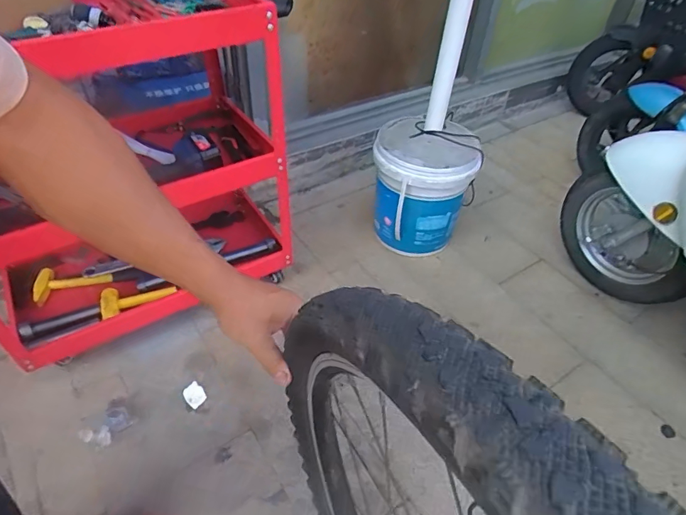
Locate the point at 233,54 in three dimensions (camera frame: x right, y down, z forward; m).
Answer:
(-0.272, -0.505, 1.124)

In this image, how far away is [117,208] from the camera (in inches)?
14.17

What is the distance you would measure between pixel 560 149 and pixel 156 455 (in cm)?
164.4

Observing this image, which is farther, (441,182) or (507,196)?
(507,196)

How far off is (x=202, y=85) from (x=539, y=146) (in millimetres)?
1236

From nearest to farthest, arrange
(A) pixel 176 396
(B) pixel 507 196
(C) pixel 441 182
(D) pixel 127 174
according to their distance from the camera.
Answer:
(D) pixel 127 174 < (A) pixel 176 396 < (C) pixel 441 182 < (B) pixel 507 196

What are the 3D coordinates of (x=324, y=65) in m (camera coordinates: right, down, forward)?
(-0.058, -0.605, 1.421)

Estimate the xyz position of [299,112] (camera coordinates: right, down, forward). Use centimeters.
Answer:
(-14.0, -46.4, 145.1)

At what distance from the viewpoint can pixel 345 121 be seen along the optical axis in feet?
5.03

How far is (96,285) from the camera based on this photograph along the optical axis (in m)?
1.11

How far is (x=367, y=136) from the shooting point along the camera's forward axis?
5.157ft

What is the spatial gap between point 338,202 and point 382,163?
1.145ft

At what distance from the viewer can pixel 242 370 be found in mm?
1029

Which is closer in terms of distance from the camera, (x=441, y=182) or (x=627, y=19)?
(x=441, y=182)

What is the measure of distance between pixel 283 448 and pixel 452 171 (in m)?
0.74

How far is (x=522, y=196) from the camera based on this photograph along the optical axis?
1.51m

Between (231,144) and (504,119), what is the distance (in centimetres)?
119.0

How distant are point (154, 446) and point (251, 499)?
0.24 metres

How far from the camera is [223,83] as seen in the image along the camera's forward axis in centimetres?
113.4

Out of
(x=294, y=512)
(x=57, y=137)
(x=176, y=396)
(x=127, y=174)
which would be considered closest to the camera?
(x=57, y=137)

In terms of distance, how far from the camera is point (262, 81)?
4.127 ft

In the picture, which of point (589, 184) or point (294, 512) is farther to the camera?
point (589, 184)

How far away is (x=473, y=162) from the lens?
1122 mm
